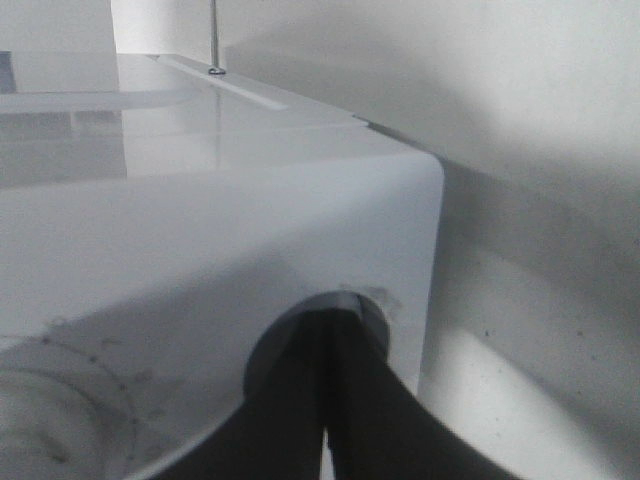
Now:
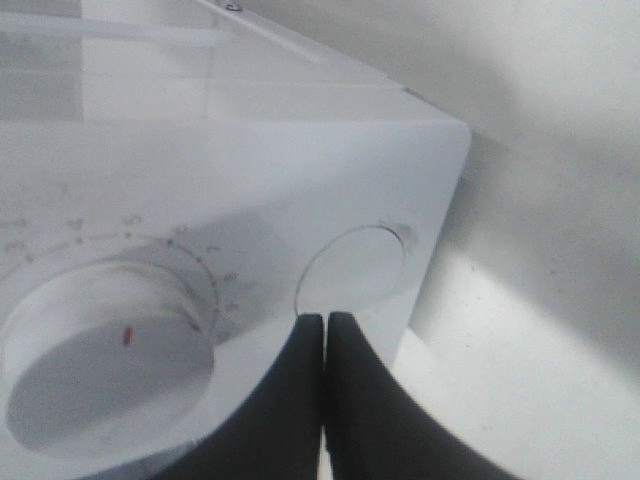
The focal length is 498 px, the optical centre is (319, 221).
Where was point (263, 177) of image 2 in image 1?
[163, 247]
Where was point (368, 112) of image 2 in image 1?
[304, 156]
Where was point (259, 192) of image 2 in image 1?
[161, 266]
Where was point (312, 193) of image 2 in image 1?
[237, 260]
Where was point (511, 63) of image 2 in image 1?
[488, 82]
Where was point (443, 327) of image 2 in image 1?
[464, 410]
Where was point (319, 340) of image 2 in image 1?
on the gripper
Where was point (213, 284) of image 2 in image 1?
[121, 388]
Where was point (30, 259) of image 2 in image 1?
out of view
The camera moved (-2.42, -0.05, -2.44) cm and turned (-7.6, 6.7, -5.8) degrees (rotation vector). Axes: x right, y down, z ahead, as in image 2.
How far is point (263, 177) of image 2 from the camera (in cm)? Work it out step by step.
Match in image 1: (163, 247)
Lens distortion: small
Corrected for the turn = (163, 247) rotated by (7.6, -6.7, 5.8) degrees = (97, 161)
Parallax in x = 97 − 263 = -166 px
Pixels from centre = 97 − 319 = -222 px
Depth = (focal length × move right − pixels from centre × move ahead) / parallax = (498 × (-2.42) − (-222) × (-2.44)) / (-166) = (-1205.16 − 541.68) / (-166) = -1746.84 / (-166) = 10.5 cm
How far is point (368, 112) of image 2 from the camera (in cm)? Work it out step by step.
Match in image 1: (304, 156)
Lens distortion: small
Corrected for the turn = (304, 156) rotated by (7.6, -6.7, 5.8) degrees = (254, 82)
Parallax in x = 254 − 368 = -114 px
Pixels from centre = 254 − 319 = -65 px
Depth = (focal length × move right − pixels from centre × move ahead) / parallax = (498 × (-2.42) − (-65) × (-2.44)) / (-114) = (-1205.16 − 158.6) / (-114) = -1363.76 / (-114) = 12.0 cm
